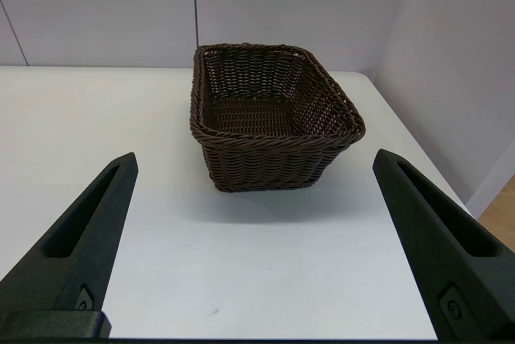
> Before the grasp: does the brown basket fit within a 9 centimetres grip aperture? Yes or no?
No
